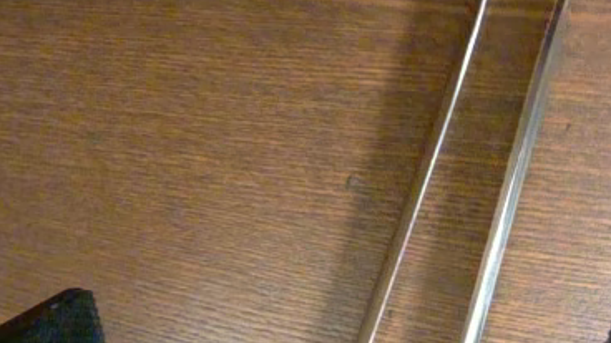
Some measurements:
[request] In this image, is the point at (266, 62) over 8.6 centimetres away from the camera?
[A] Yes [B] No
[reply] A
[request] For this image, determine the depth of the point at (359, 173).
[A] 25.0 centimetres [B] 8.3 centimetres [C] 12.0 centimetres [D] 17.3 centimetres
[reply] D
[request] The point at (359, 315) is how far from the camera?
[A] 18.5 centimetres [B] 30.9 centimetres
[reply] A
[request] What's the depth to the point at (103, 327)?
[A] 30.4 centimetres [B] 21.0 centimetres
[reply] B
[request] what depth is the point at (133, 63) at
[A] 30.5 centimetres [B] 18.3 centimetres
[reply] B
